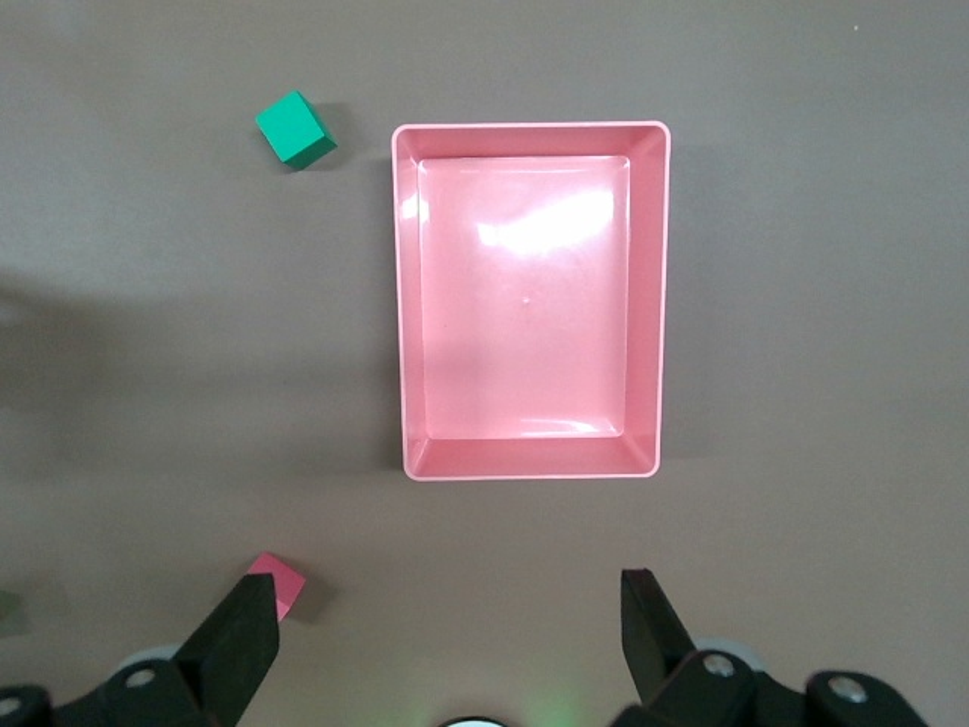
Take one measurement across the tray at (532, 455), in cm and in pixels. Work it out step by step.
True size ≈ 33.0 cm
Opposite edges: (531, 124), (535, 477)
Size in the image = √((535 − 531)² + (477 − 124)²) = 353 px
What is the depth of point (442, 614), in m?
0.692
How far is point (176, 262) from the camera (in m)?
0.625
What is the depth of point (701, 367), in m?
0.637
